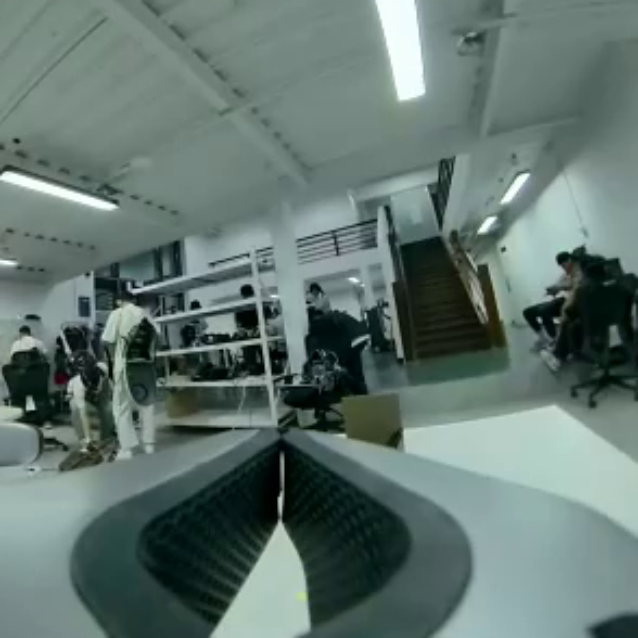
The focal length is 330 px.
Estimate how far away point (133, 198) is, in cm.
374.3
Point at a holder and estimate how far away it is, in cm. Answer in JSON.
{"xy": [367, 419], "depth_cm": 42.6}
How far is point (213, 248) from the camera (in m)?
5.26
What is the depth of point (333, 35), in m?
1.90
